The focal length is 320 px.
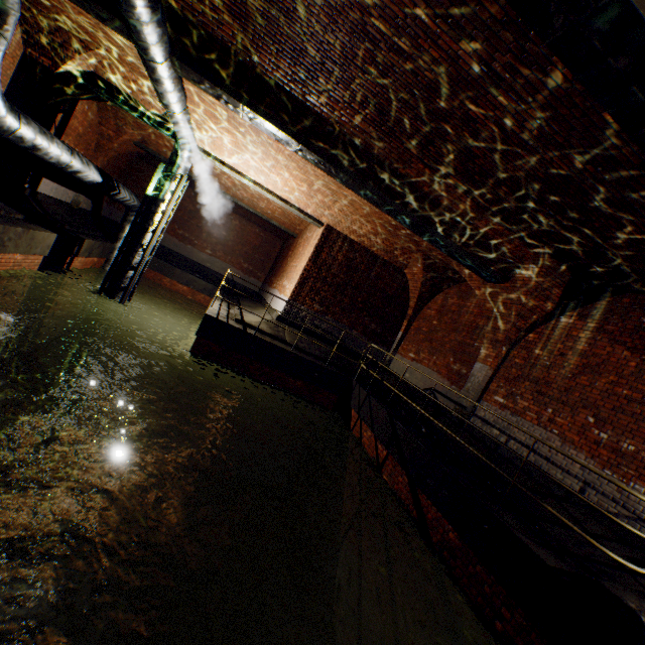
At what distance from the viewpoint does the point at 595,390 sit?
6.50 metres

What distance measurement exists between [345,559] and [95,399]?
10.1 metres

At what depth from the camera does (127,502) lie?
26.4ft

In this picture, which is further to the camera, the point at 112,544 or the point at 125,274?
the point at 125,274

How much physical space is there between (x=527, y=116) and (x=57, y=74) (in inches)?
460

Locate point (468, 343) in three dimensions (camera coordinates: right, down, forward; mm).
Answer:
(4533, 643, 10039)

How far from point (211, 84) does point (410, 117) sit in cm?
373

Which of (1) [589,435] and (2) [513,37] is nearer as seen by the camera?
(2) [513,37]

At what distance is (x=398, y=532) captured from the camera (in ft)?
20.9

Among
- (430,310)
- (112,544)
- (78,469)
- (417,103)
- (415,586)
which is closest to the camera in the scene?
(417,103)

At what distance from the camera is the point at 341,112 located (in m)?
5.48

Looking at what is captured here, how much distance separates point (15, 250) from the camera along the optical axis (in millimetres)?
7949

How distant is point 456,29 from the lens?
3.19 metres

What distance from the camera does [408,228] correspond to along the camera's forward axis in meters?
7.89

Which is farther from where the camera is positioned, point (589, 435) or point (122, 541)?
point (122, 541)

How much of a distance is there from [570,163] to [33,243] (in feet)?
38.2

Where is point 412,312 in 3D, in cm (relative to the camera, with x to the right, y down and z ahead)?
(364, -39, 1300)

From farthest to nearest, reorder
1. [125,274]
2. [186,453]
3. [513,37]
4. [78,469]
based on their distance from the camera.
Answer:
[125,274] → [186,453] → [78,469] → [513,37]

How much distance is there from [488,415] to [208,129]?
1106cm

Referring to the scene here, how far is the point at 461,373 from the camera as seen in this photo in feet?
32.0

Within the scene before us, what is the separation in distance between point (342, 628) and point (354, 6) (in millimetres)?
10204

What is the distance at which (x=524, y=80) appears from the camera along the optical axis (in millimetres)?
3295

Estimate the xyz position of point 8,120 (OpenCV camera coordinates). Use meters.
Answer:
(-5.36, -3.45, 5.50)
